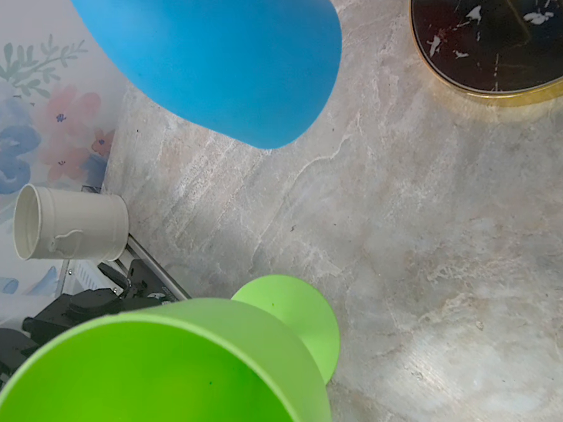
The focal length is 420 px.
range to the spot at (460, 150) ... 299 mm
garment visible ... no
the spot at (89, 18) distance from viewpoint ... 162 mm
